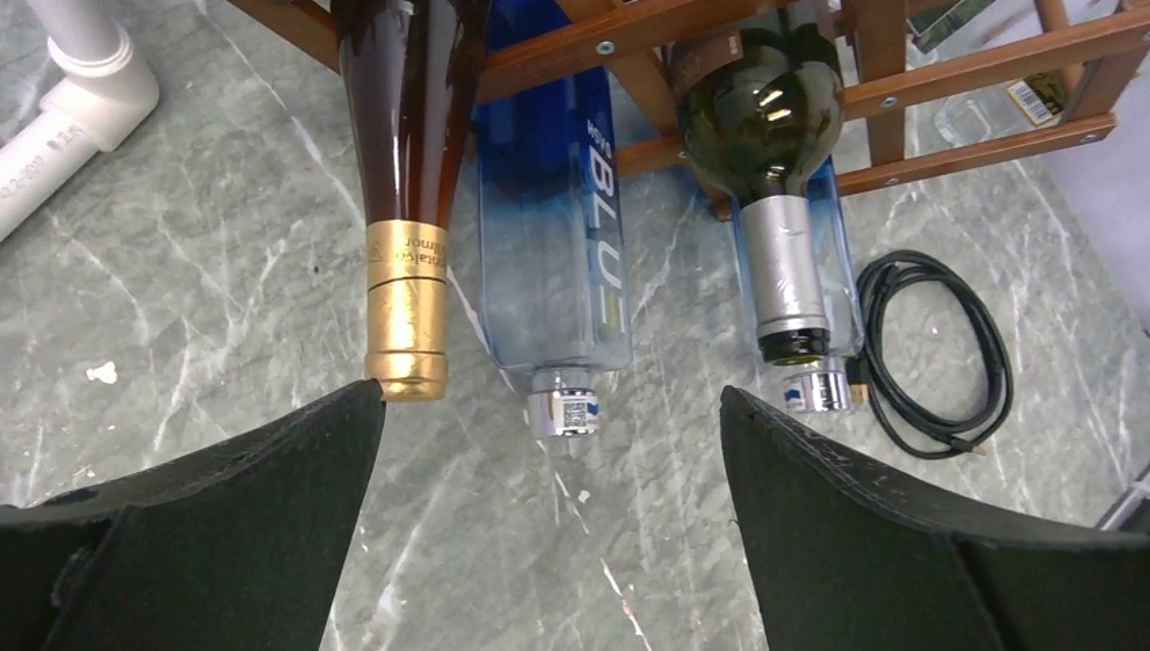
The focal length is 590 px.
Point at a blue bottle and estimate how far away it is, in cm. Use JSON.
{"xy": [552, 263], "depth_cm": 27.3}
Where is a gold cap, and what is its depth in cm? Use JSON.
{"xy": [404, 362], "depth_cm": 19.9}
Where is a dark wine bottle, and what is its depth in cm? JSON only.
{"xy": [756, 77], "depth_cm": 24.1}
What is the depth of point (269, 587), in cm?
9.6
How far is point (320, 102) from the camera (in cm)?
35.5
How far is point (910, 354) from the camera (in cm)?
46.5
